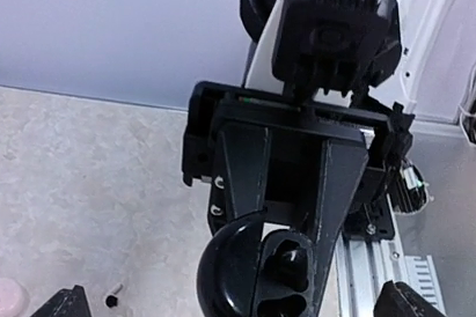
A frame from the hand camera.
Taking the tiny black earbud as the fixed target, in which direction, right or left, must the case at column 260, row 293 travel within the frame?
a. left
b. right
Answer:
a
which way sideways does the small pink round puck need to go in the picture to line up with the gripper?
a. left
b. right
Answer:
b
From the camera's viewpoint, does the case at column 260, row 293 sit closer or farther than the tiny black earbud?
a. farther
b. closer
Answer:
b
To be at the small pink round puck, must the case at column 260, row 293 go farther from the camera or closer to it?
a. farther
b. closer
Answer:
a
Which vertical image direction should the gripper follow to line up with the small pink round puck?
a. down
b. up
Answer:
a
